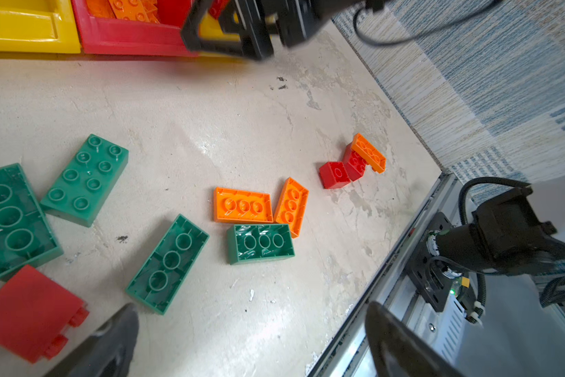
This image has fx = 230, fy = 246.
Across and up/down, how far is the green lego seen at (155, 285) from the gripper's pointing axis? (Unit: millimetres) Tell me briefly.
It's 70mm left and 54mm down in the gripper's frame.

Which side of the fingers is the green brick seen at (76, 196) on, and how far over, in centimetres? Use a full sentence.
The lateral shift required before the jaws line up with the green brick seen at (76, 196) is 12.7cm left.

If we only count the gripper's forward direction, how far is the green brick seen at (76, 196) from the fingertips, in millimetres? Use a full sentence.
Counting only the direction the gripper points, the green brick seen at (76, 196) is ahead of the jaw tips by 88mm.

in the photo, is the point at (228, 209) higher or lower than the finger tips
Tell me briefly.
In the photo, the point at (228, 209) appears higher than the finger tips.

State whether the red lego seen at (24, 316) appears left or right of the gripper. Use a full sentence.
With respect to the fingers, the red lego seen at (24, 316) is located on the left.

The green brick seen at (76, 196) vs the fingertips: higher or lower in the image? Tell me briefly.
The green brick seen at (76, 196) is higher in the image.

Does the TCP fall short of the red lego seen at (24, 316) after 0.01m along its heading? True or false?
True.

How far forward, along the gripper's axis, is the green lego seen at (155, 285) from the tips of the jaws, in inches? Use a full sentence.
The remaining forward travel before the fingers are even with the green lego seen at (155, 285) is 2.4in.

